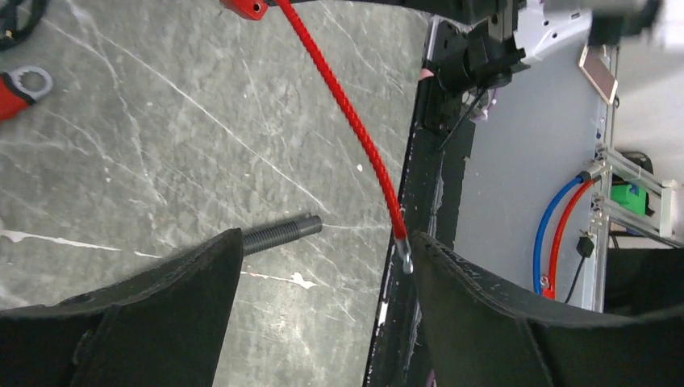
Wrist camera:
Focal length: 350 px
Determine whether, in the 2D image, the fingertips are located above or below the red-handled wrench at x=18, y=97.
below
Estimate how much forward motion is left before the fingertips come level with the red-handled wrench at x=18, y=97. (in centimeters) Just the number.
19.3
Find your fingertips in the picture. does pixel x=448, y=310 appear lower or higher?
lower
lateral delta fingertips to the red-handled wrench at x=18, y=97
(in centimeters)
29.9 to the left
